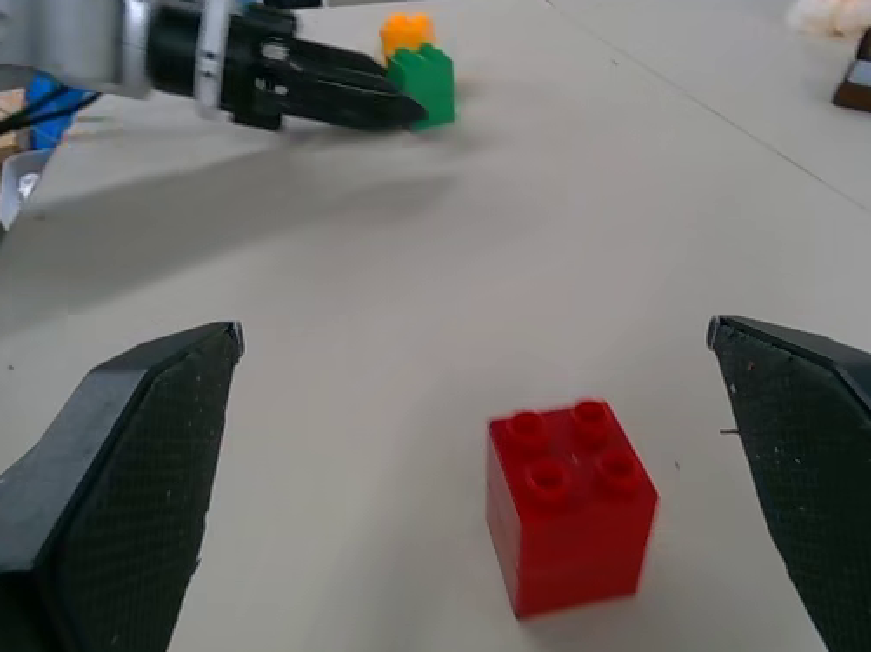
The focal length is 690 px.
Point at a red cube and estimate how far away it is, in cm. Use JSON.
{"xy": [571, 506], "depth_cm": 14.6}
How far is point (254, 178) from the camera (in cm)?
36.3
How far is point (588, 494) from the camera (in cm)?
14.8
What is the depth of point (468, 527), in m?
0.19
